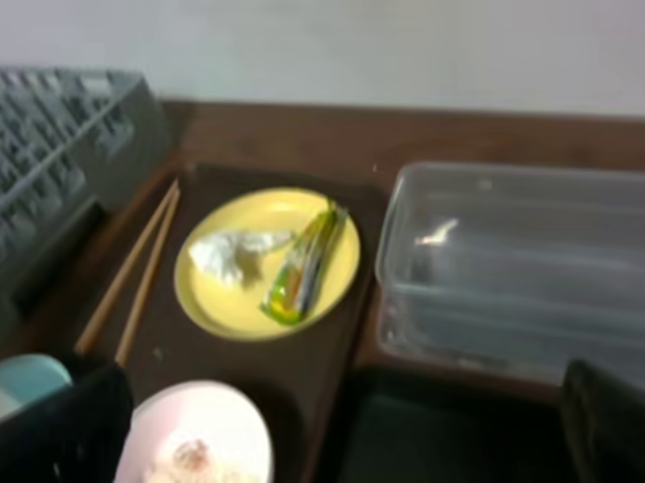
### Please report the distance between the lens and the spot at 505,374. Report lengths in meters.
Approximately 0.338m.

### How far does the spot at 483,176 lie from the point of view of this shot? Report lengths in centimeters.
Approximately 35.5cm.

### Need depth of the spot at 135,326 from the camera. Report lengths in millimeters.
Approximately 424mm.

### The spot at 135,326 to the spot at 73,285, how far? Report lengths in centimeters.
Approximately 10.7cm.

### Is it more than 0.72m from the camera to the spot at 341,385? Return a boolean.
False

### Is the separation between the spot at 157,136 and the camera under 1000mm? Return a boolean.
True

